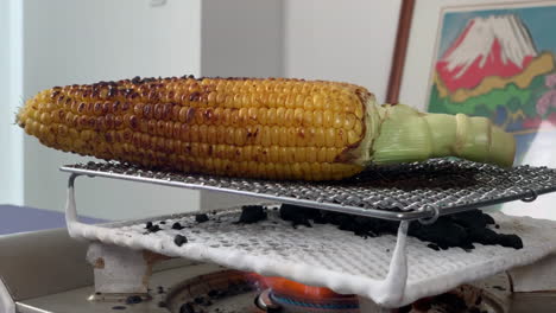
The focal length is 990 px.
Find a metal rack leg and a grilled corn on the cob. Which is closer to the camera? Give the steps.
Metal rack leg: pixel (397, 269), depth ≈ 41.8 cm
Grilled corn on the cob: pixel (252, 127), depth ≈ 51.7 cm
Compare the depths: 41.8 < 51.7
Closer to the camera: metal rack leg
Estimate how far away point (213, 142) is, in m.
0.525
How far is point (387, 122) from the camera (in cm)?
51.8
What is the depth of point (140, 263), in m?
0.545
